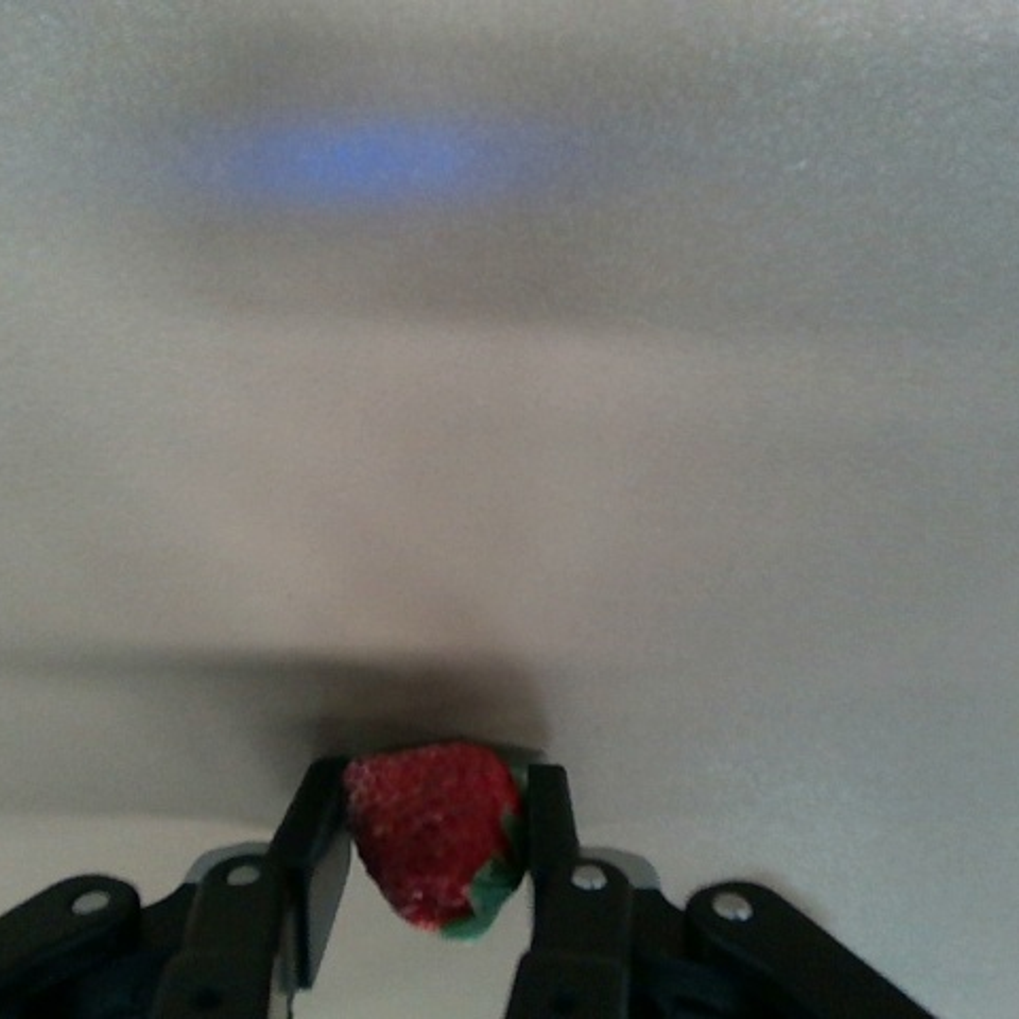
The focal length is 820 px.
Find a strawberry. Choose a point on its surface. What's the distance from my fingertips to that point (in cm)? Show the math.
Where the fingertips would meet: at (441, 811), depth: about 16.4 cm
Strawberry: at (436, 812), depth: about 12.9 cm
Ahead = object depth - fingertip depth = 12.9 - 16.4 = -3.5 cm
Right of the fingertips: about 0.1 cm
Down from the fingertips: about -1.3 cm
Straight-line distance = sqrt(ahead^2 + right^2 + down^2) = sqrt((-3.5)^2 + 0.1^2 + (-1.3)^2) = 3.7 cm
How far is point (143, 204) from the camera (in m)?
0.103
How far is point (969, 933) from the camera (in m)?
0.191
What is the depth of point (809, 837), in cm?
17.1
